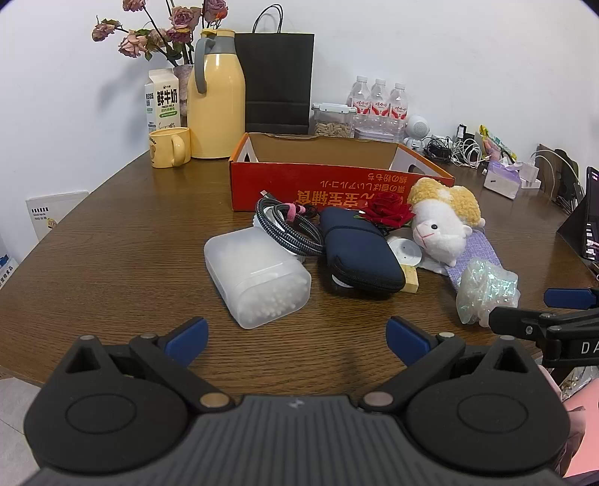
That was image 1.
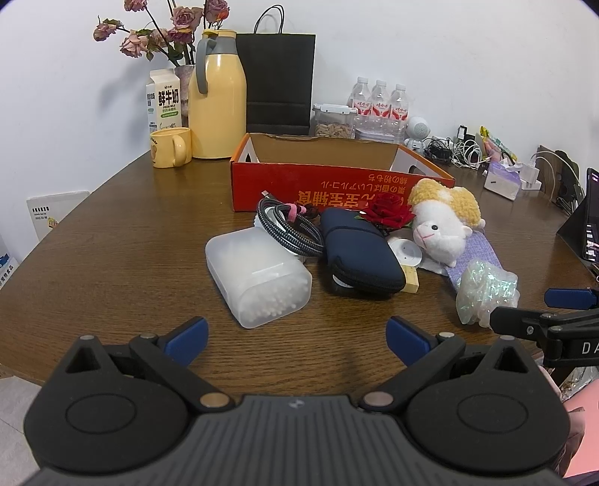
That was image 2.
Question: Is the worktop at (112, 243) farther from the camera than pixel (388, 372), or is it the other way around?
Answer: worktop at (112, 243)

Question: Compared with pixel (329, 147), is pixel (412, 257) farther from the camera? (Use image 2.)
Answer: No.

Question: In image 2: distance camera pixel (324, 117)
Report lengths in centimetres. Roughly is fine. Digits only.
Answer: 69

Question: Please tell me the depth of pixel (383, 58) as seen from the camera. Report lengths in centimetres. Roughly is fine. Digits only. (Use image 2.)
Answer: 70

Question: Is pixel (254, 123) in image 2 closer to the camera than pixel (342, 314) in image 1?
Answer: No.

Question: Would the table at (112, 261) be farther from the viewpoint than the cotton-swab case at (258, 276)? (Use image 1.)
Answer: Yes.

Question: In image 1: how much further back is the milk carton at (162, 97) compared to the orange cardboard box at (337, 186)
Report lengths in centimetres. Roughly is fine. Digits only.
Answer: 20

